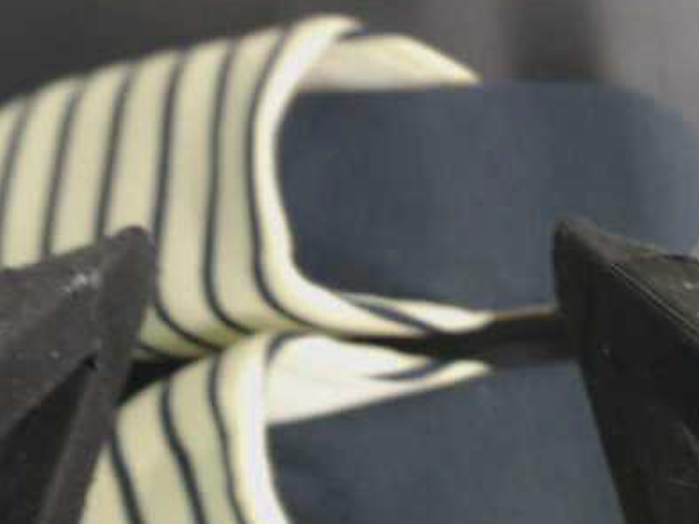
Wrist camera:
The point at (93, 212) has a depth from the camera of 383 millimeters.
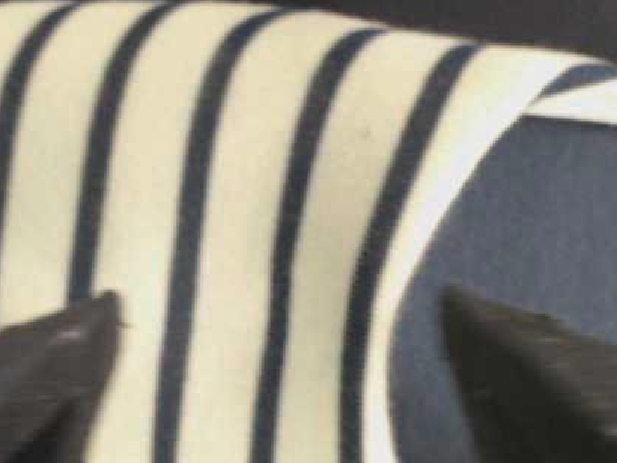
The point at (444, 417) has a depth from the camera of 217 millimeters.
